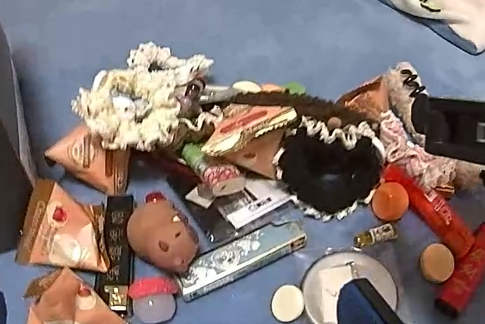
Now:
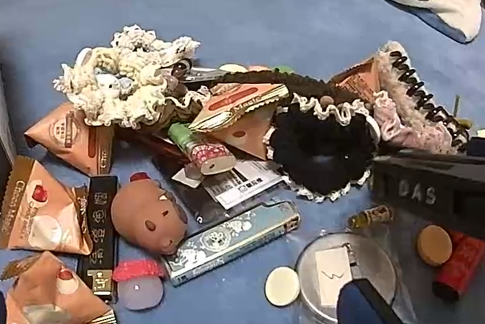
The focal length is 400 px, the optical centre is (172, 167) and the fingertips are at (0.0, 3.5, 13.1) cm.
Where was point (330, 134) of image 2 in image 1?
[337, 155]
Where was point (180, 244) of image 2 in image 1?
[191, 262]
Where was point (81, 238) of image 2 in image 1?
[99, 255]
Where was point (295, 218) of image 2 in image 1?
[302, 238]
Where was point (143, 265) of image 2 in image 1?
[156, 282]
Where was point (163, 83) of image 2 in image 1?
[177, 106]
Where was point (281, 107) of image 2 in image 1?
[290, 130]
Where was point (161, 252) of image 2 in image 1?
[174, 270]
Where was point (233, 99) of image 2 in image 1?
[244, 122]
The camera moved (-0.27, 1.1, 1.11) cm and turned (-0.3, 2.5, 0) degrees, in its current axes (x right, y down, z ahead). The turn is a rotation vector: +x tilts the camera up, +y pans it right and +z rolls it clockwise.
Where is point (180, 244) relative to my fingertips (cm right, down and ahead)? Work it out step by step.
In image 1: (191, 262)
Lens distortion: too large to triangulate
Depth ≈ 20.5 cm
Right of the camera = (x - centre x) * depth / focal length = (180 - 172) * 20.5 / 400 = 0.4 cm
Down from the camera = (y - centre y) * depth / focal length = (244 - 167) * 20.5 / 400 = 3.9 cm
Offset = (right, down, depth) - fingertips = (0.4, 3.9, 20.5) - (0.0, 3.5, 13.1) = (0.4, 0.4, 7.4) cm
Between the fingers? no
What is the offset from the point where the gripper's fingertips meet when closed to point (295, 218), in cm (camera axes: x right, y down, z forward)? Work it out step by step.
In image 1: (302, 238)
Lens distortion: too large to triangulate
Depth ≈ 21.0 cm
Right of the camera ≈ 6.7 cm
Down from the camera ≈ 2.8 cm
Offset = (right, down, depth) - fingertips = (6.7, 2.8, 21.0) - (0.0, 3.5, 13.1) = (6.7, -0.7, 7.9) cm
Between the fingers? no
